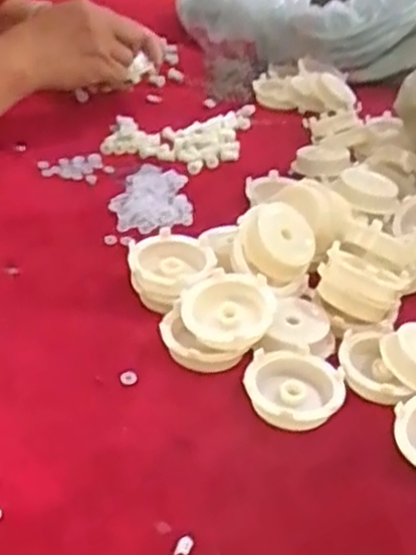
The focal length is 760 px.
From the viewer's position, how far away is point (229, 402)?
45.5cm

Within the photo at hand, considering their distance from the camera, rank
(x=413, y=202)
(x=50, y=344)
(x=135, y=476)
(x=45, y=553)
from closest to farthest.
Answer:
(x=45, y=553) → (x=135, y=476) → (x=50, y=344) → (x=413, y=202)

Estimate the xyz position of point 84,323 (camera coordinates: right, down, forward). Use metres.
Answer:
(-0.079, 0.029, 0.499)

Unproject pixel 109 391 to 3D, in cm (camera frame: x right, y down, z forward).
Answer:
(-5.8, 6.7, 45.4)

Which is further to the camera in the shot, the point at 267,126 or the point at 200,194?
the point at 267,126

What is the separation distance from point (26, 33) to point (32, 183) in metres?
0.124

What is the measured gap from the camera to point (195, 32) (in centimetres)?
98.2

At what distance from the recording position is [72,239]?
0.588 metres

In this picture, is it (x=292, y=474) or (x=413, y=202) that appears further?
(x=413, y=202)

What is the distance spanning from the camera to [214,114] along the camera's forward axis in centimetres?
81.4

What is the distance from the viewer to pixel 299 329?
0.489m

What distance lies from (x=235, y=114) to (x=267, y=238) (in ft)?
1.050

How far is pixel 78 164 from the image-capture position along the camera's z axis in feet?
2.260

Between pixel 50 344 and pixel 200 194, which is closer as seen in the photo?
pixel 50 344

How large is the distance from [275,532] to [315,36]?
641mm

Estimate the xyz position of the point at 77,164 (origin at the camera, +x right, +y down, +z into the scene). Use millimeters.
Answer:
(-116, -101, 688)

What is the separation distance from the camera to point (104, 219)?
2.002 ft

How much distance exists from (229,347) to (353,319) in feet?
0.301

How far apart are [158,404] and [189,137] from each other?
1.196ft

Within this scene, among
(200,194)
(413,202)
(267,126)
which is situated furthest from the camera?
(267,126)

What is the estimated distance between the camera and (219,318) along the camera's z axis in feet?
1.590

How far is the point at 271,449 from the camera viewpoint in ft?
1.406

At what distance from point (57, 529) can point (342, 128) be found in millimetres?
514
